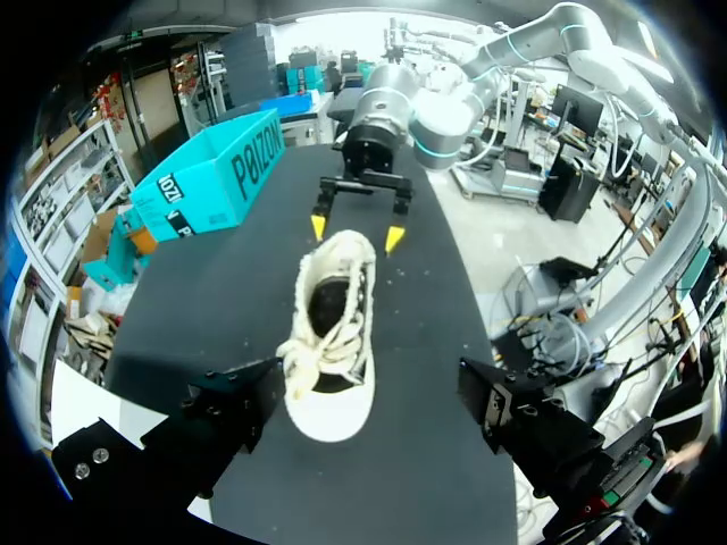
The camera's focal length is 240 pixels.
Prompt: Pick the farther one: the spot at (294,108) or the spot at (209,198).
Options: the spot at (209,198) | the spot at (294,108)
Response: the spot at (294,108)

Prompt: How far is the spot at (435,186) from where the picture was taken?
Options: 364.3 cm | 99.2 cm | 190.1 cm
Response: 190.1 cm

Prompt: Range to the spot at (479,227)?
Options: 158.4 cm | 82.0 cm | 22.0 cm | 42.5 cm
Response: 158.4 cm

Prompt: Estimate the camera's range to the spot at (422,142).
Options: 42.9 cm | 19.1 cm | 28.7 cm
Response: 42.9 cm

Prompt: Not the pixel distance, the real one: how far is the spot at (435,186) from the spot at (418,407)?
Options: 102.4 cm | 197.3 cm | 732.2 cm | 380.1 cm
Response: 197.3 cm

Prompt: camera to the spot at (418,407) distance pls
Options: 48.9 cm | 23.9 cm
Response: 23.9 cm

